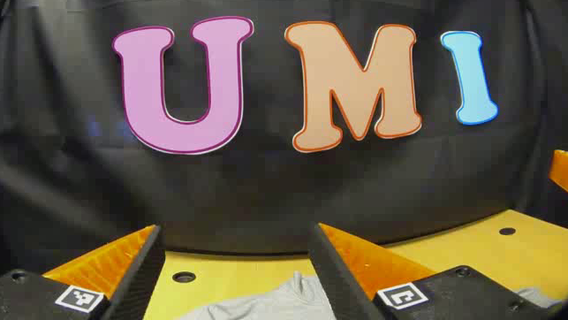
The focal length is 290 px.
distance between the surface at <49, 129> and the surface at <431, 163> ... 37.9 in
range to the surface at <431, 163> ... 25.5 in
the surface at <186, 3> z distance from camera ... 21.2 in
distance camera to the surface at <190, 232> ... 26.0 in
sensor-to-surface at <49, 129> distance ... 20.7 in
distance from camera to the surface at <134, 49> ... 21.0 in
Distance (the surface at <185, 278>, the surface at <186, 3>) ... 28.9 in
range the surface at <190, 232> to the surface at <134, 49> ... 20.6 in
